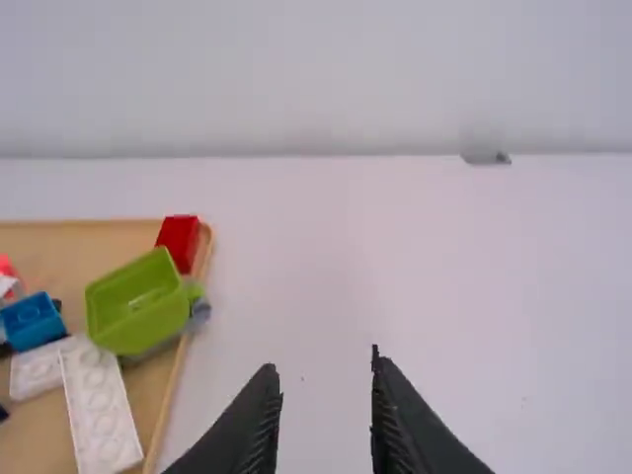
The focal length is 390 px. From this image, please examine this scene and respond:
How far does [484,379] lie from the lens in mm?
273

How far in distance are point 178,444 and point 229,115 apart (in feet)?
1.372

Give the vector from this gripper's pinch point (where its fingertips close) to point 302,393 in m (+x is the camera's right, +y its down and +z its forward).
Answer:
(-0.016, 0.071, 0.170)

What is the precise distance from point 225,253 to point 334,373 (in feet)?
0.549

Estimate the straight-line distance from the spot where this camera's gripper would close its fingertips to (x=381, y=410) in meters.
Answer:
0.020

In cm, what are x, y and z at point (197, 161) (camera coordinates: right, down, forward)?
(-17.3, -10.9, 52.7)

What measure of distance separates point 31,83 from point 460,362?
59.6 cm

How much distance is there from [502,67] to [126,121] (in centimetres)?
51.0

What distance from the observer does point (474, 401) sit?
0.855 ft

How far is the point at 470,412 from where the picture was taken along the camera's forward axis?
0.255 m

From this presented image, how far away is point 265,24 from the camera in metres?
0.462

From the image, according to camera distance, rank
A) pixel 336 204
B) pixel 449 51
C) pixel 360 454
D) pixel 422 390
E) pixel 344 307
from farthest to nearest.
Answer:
pixel 449 51 → pixel 336 204 → pixel 344 307 → pixel 422 390 → pixel 360 454

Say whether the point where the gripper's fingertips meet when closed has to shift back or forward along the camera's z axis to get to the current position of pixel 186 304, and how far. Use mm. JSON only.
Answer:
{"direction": "forward", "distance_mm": 164}

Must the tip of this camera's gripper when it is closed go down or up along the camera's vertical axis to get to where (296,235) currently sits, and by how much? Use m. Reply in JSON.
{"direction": "up", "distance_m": 0.040}

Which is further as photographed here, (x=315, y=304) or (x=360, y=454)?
(x=315, y=304)

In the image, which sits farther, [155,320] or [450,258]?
[450,258]

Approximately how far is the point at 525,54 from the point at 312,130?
0.970 ft

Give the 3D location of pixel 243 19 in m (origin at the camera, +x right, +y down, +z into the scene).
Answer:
(-0.097, -0.265, 0.457)

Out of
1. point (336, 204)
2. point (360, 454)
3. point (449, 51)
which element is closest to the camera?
point (360, 454)

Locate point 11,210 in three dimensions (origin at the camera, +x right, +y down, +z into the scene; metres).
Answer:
(-0.354, -0.034, 0.432)

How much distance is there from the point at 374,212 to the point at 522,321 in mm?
187

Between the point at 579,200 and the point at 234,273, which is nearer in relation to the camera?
the point at 234,273

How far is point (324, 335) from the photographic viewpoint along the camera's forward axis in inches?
11.94

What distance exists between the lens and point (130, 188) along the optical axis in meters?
0.472

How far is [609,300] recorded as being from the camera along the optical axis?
0.331m

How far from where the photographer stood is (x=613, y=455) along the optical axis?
0.767ft

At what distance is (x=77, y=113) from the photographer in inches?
20.24
